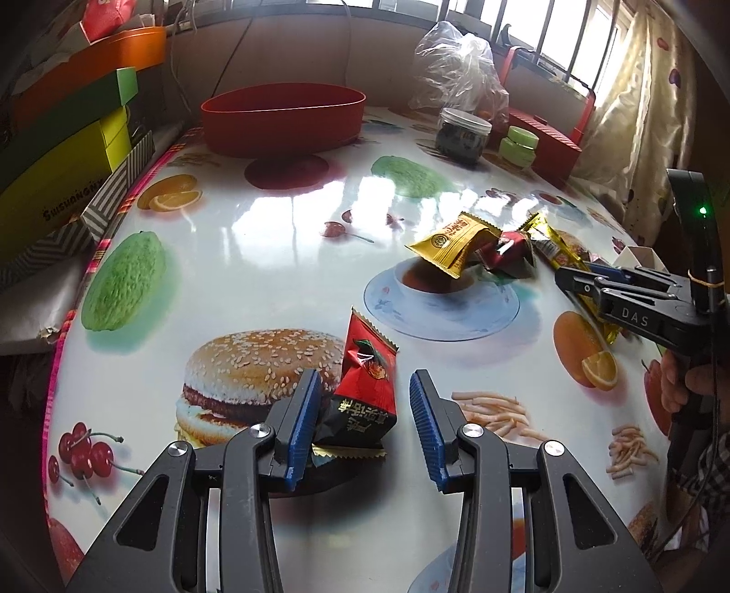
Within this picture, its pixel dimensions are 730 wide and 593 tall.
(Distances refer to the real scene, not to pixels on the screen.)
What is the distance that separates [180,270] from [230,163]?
156 millimetres

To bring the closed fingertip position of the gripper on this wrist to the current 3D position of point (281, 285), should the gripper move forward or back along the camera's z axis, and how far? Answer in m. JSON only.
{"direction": "forward", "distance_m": 0.029}

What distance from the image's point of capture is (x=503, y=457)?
0.063 meters

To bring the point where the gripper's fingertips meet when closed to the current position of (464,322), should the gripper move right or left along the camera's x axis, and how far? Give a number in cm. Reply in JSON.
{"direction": "right", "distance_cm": 6.1}

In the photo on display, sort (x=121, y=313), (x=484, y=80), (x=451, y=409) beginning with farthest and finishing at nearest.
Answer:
(x=484, y=80) > (x=121, y=313) > (x=451, y=409)

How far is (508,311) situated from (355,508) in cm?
15.1

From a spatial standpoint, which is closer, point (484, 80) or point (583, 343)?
point (583, 343)

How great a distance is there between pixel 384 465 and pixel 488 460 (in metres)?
0.061

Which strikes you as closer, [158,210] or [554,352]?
[554,352]

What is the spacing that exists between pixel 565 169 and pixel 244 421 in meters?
0.624

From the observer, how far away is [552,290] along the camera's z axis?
0.194m

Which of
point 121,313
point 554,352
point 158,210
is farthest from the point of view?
point 158,210

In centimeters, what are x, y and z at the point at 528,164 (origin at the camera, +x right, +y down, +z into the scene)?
(26.6, -22.7, 35.0)

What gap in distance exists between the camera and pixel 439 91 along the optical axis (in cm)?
34.0

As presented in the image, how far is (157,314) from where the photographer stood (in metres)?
0.132

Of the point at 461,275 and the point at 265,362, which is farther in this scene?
the point at 461,275

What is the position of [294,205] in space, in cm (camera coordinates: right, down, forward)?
(-5.4, -8.0, 20.8)

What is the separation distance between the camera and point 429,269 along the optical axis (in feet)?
0.603

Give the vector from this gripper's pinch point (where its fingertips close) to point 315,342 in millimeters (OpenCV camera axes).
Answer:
(-24, -17, 10)

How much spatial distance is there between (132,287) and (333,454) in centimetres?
16.2

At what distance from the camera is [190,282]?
0.150 meters

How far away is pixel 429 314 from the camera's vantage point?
0.531ft

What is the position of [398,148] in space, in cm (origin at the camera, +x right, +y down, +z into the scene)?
(4.5, -19.9, 31.1)

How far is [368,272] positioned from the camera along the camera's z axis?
175 millimetres

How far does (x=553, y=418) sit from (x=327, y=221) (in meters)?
0.204

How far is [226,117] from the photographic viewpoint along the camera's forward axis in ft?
0.703

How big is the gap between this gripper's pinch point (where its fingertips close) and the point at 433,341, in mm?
47
